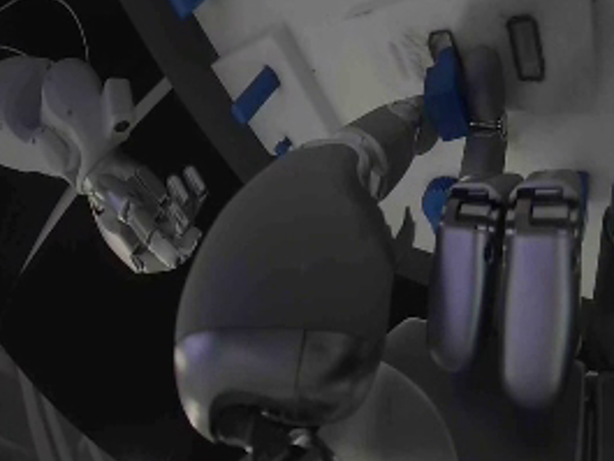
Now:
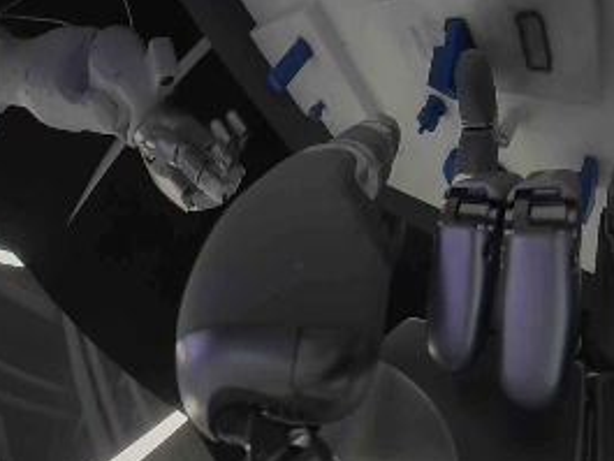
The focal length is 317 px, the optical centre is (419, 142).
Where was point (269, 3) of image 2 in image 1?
[234, 30]
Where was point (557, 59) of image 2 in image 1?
[550, 65]
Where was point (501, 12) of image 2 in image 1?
[491, 20]
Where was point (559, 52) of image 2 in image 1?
[552, 58]
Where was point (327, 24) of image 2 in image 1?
[296, 49]
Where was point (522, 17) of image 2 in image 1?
[514, 23]
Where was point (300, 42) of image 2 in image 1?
[266, 71]
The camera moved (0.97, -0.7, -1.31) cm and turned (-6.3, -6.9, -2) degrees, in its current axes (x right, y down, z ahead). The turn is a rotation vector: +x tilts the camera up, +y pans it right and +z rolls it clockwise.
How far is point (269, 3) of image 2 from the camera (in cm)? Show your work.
In image 1: (234, 30)
Lens distortion: too large to triangulate
Depth: about 26.4 cm
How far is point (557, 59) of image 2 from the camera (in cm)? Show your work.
In image 1: (550, 65)
Lens distortion: too large to triangulate
Depth: about 11.7 cm
